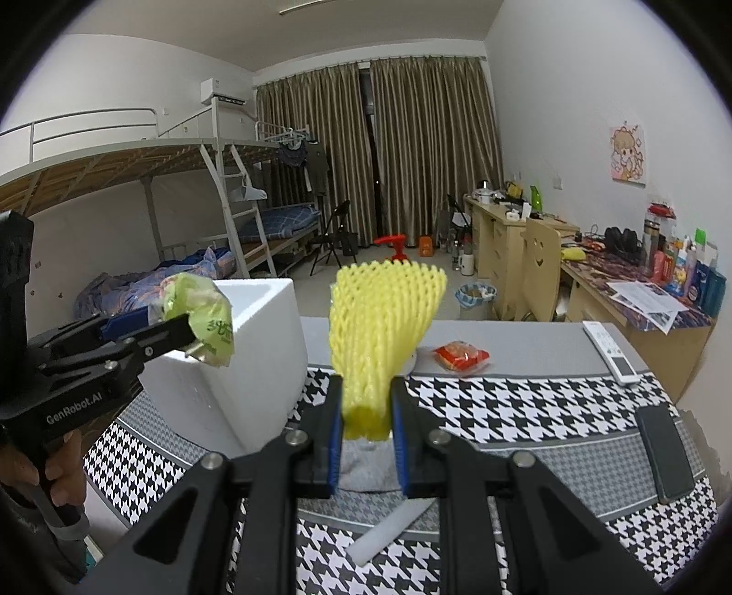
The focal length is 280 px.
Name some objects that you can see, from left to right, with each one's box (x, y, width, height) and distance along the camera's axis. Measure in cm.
- white foam box: [140, 279, 167, 179], 23.4 cm
- brown curtain: [257, 64, 119, 181], 300.4 cm
- brown curtain: [261, 160, 52, 48], 367.7 cm
- gray cloth: [278, 142, 30, 26], 260.0 cm
- gray cloth: [338, 438, 62, 54], 26.9 cm
- white plastic tube: [346, 498, 89, 69], 18.1 cm
- brown curtain: [371, 57, 131, 188], 301.5 cm
- red snack packet: [433, 341, 57, 32], 39.4 cm
- wooden chair: [522, 219, 47, 103], 101.4 cm

